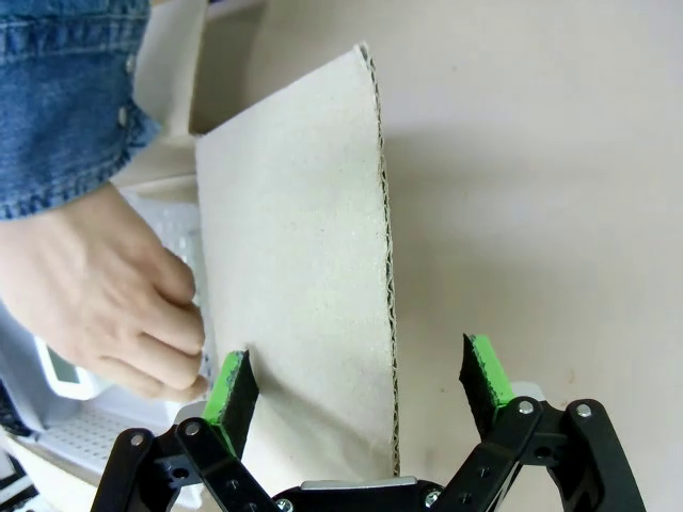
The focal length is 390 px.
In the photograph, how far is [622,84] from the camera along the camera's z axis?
0.643 feet

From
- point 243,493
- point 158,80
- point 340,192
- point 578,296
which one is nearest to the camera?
point 243,493

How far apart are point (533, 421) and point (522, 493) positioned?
0.24 m

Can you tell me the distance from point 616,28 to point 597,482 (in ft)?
0.94

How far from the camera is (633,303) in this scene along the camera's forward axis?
0.21m

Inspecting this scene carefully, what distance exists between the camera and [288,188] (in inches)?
5.15

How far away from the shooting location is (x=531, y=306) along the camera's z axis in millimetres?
236

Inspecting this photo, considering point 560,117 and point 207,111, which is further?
point 207,111

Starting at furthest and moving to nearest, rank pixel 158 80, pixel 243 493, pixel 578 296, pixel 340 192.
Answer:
pixel 578 296 → pixel 158 80 → pixel 340 192 → pixel 243 493

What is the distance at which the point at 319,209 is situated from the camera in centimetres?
12.7

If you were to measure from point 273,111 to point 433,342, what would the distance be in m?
0.19

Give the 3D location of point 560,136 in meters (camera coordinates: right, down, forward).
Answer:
(0.141, -0.083, 0.215)

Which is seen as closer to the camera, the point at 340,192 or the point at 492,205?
the point at 340,192

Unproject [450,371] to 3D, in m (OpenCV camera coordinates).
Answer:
(0.075, 0.074, 0.255)

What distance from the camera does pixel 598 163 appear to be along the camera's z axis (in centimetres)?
21.1

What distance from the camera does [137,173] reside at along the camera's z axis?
247 mm

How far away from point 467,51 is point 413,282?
0.525 feet

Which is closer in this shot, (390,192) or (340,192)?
(340,192)

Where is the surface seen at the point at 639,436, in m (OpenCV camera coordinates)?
(0.238, 0.138, 0.223)

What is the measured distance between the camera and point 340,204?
0.12 m

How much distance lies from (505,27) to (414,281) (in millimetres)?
187

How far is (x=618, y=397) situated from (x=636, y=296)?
3.06 inches

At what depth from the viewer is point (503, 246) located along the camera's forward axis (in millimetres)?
236
